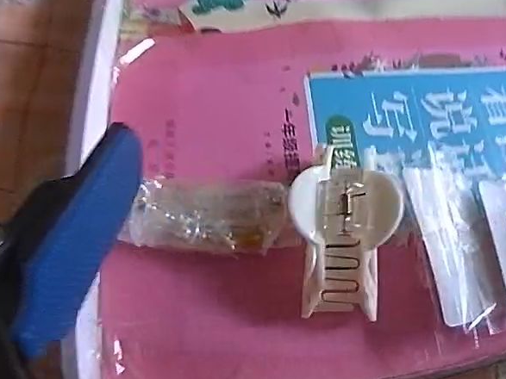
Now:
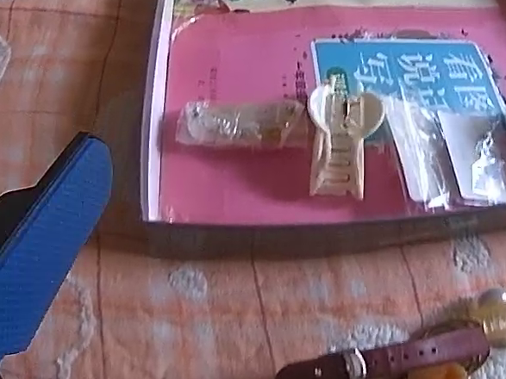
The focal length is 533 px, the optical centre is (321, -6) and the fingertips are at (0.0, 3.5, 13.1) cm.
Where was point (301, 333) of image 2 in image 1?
out of view
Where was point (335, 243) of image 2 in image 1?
out of view
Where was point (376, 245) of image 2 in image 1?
out of view
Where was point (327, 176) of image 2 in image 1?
[326, 288]
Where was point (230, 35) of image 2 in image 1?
[195, 68]
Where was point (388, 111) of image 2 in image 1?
[412, 191]
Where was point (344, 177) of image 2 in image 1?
[350, 285]
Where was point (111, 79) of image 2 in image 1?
[35, 136]
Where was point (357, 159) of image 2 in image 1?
[367, 271]
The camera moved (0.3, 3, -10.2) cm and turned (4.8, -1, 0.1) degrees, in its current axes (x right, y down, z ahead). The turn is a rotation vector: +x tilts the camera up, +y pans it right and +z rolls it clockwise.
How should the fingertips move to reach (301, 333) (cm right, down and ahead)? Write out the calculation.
Same point in image 1: out of view, so can't triangulate
Depth ≈ 21.1 cm
Right of the camera ≈ -0.9 cm
Down from the camera ≈ 15.8 cm
From the fingertips = (right, down, depth) − fingertips = (-0.9, 15.8, 21.1) − (0.0, 3.5, 13.1) = (-0.9, 12.3, 8.0) cm
Between the fingers? no
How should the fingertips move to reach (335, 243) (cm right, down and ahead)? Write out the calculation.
Same point in image 1: out of view, so can't triangulate
Depth ≈ 23.4 cm
Right of the camera ≈ 0.7 cm
Down from the camera ≈ 11.9 cm
From the fingertips = (right, down, depth) − fingertips = (0.7, 11.9, 23.4) − (0.0, 3.5, 13.1) = (0.7, 8.4, 10.3) cm
Between the fingers? no
